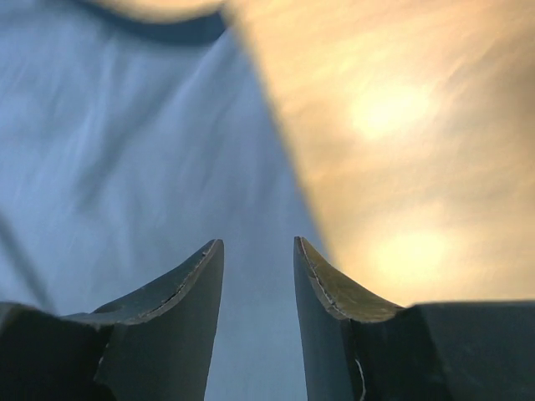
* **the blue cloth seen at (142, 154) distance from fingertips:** 5.9in
